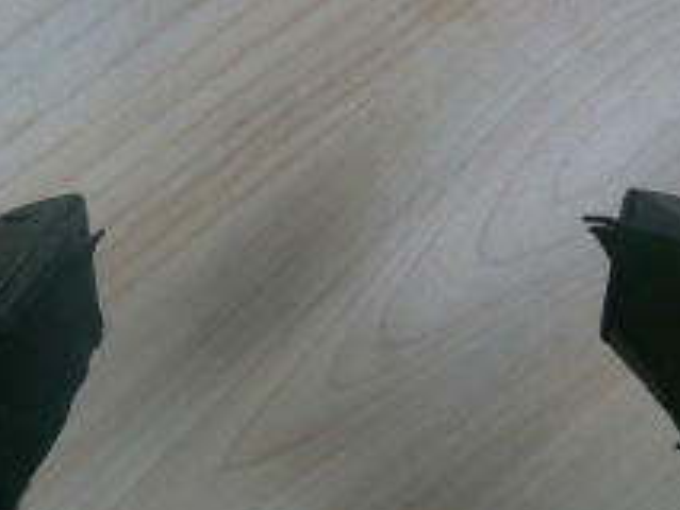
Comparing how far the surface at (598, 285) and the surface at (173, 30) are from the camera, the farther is the surface at (598, 285).
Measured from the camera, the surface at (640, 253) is 100 mm away.
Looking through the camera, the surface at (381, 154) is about 157 mm away.
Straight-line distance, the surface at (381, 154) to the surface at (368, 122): 8 mm.
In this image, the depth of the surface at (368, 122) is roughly 155 mm.
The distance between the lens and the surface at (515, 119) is 160 mm.
